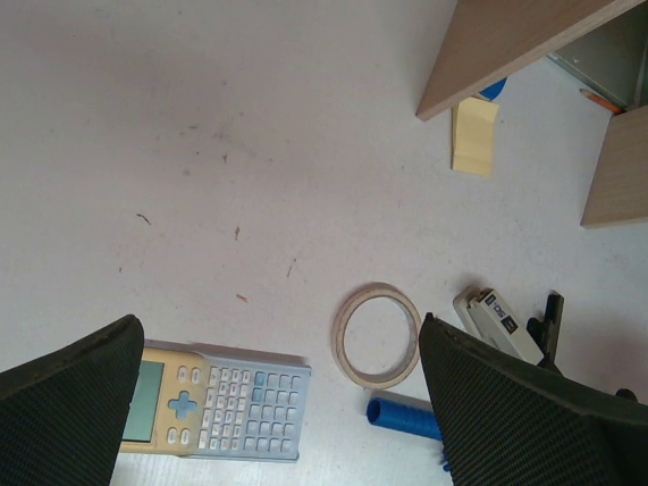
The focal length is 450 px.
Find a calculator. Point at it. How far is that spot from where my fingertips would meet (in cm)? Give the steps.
Where the fingertips would meet: pixel (279, 325), depth ≈ 14.9 cm
Calculator: pixel (200, 403), depth ≈ 34.4 cm
Ahead = object depth − fingertip depth = 34.4 − 14.9 = 19.5 cm
Right of the fingertips ≈ -6.4 cm
Down from the fingertips ≈ 8.4 cm
Total distance = √(ahead² + right² + down²) = √(19.5² + (-6.4)² + 8.4²) = 22.2 cm
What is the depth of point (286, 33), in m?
0.395
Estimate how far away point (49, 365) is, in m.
0.100
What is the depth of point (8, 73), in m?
0.319
